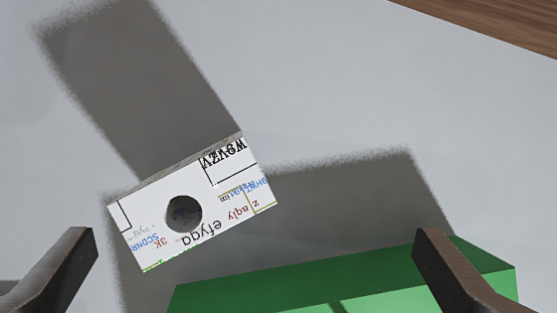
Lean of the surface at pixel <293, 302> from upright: 1 deg
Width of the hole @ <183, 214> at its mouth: 1.6 centimeters
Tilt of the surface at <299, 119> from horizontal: 0 deg
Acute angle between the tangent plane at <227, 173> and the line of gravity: 90 deg
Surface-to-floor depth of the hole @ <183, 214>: 3.0 centimeters
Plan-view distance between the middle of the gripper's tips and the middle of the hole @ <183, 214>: 2.8 centimeters
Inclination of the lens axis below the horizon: 81 deg
